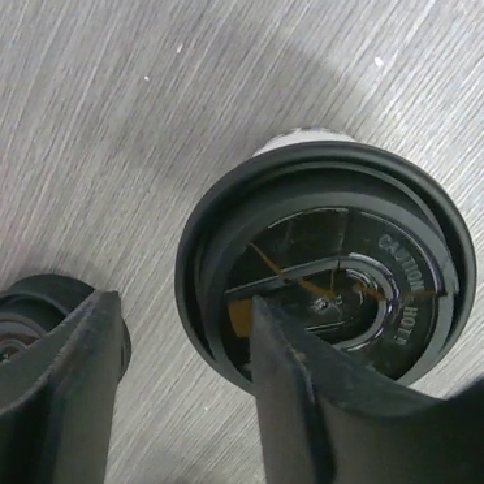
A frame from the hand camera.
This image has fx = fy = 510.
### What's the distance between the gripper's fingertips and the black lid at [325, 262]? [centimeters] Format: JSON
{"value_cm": 4.2}

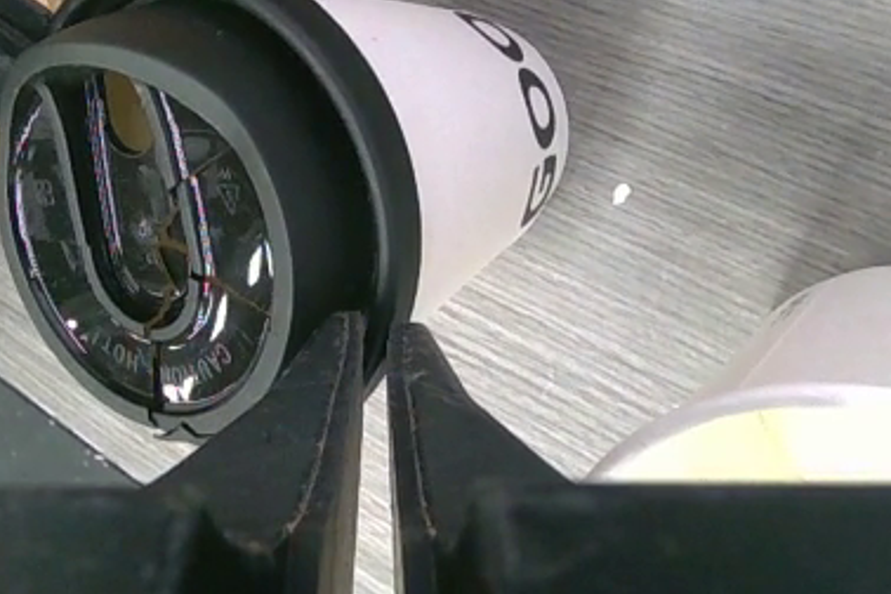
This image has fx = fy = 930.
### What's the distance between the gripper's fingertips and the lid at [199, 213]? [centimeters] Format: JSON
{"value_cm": 3.5}

